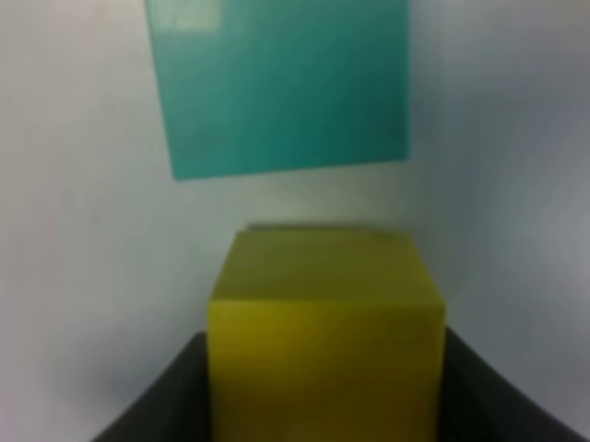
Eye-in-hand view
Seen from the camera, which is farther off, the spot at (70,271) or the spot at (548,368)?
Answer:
Looks like the spot at (70,271).
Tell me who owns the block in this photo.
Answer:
I can't tell who owns it from the photo.
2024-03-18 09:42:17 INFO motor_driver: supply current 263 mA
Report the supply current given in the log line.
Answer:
The supply current is 263 mA.
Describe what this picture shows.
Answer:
A yellow block sits between dark gripper fingers at the bottom, with a teal square beyond it on a pale grey surface.
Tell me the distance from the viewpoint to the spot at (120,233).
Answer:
Approximately 138 mm.
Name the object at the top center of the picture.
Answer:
It is a flat teal square.
